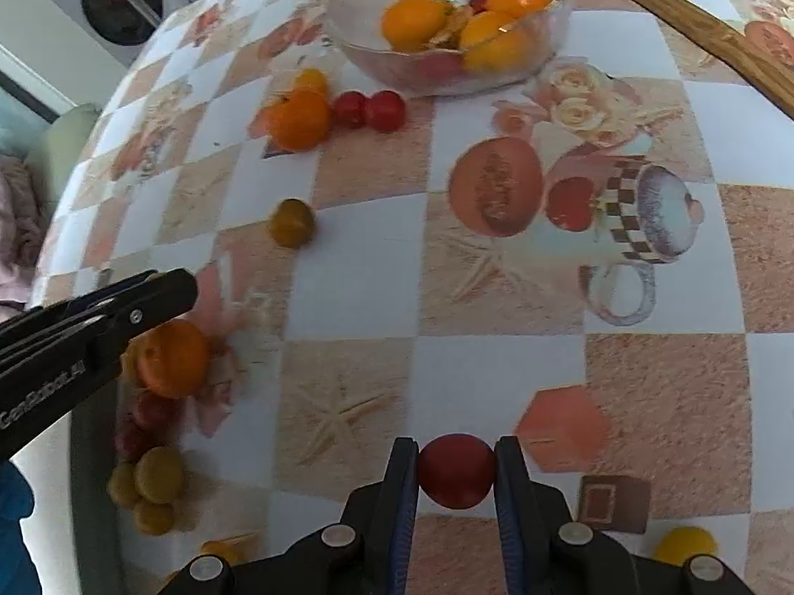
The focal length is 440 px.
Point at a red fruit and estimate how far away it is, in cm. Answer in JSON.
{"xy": [455, 469], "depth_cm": 10.6}
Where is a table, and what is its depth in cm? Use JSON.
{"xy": [664, 355], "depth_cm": 14.4}
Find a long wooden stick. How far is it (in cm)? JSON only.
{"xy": [785, 91], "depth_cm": 14.4}
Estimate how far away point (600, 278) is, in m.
0.157
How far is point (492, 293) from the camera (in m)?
0.166
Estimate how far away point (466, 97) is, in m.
0.197
